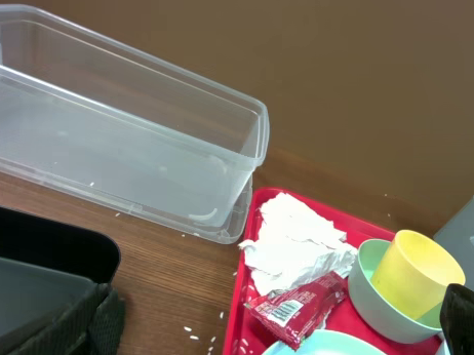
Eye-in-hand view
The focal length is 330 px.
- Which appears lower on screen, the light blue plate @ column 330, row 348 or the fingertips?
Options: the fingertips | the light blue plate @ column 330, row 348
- the light blue plate @ column 330, row 348
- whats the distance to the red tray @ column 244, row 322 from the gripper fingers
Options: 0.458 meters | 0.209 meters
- 0.209 meters
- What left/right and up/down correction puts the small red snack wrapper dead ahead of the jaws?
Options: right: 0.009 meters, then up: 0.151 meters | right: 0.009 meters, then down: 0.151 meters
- right: 0.009 meters, then down: 0.151 meters
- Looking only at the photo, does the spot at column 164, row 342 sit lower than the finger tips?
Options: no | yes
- yes
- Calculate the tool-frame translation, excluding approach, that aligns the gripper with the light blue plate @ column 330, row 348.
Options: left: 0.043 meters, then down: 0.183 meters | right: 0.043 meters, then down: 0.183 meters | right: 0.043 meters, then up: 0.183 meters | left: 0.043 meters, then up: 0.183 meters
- right: 0.043 meters, then down: 0.183 meters
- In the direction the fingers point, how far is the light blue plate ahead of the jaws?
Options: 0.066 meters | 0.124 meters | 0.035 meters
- 0.124 meters
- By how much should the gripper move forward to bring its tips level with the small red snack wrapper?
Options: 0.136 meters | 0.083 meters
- 0.136 meters
